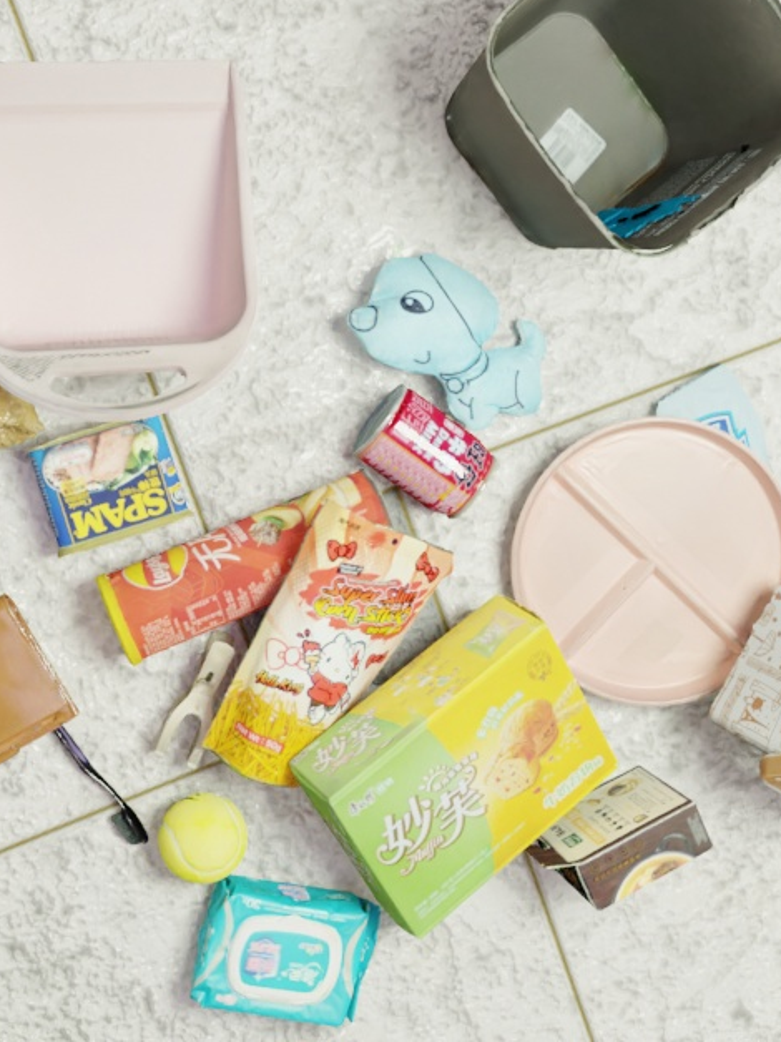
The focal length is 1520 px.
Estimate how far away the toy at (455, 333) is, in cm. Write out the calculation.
Edge pixels: (373, 280), (541, 403)
Actual size ≈ 15.9 cm
Size in the image = √((541 − 373)² + (403 − 280)²) = 208 px
Depth = focal length × actual size / size in the image = 1520 × 15.9 / 208 = 116.2 cm
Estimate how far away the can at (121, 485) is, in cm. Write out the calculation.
Edge pixels: (44, 503), (181, 460)
Actual size ≈ 10.4 cm
Size in the image = √((181 − 44)² + (503 − 460)²) = 144 px
Depth = focal length × actual size / size in the image = 1520 × 10.4 / 144 = 109.8 cm
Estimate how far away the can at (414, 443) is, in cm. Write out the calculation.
Edge pixels: (371, 413), (478, 491)
Actual size ≈ 10.0 cm
Size in the image = √((478 − 371)² + (491 − 413)²) = 132 px
Depth = focal length × actual size / size in the image = 1520 × 10.0 / 132 = 115.2 cm
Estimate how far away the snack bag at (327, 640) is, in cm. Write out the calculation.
Edge pixels: (391, 527), (261, 781)
Actual size ≈ 20.9 cm
Size in the image = √((391 − 261)² + (781 − 527)²) = 285 px
Depth = focal length × actual size / size in the image = 1520 × 20.9 / 285 = 111.5 cm
